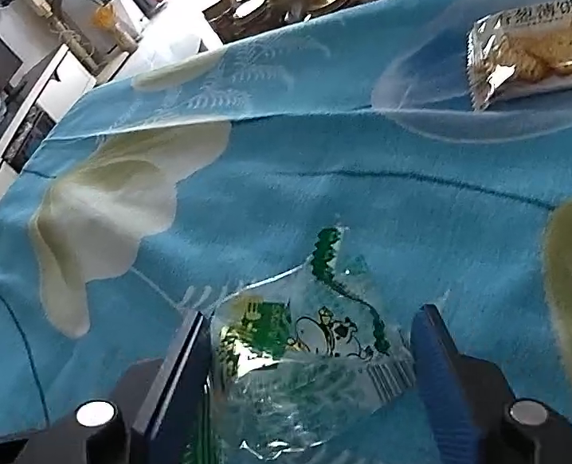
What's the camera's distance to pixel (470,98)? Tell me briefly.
Somewhere near 169 mm.

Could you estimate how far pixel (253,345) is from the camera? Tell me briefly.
Roughly 125 mm.

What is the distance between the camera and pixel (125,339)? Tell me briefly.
Roughly 190 mm.

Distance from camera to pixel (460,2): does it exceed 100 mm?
Yes.

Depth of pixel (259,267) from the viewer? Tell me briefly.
About 175 mm from the camera.

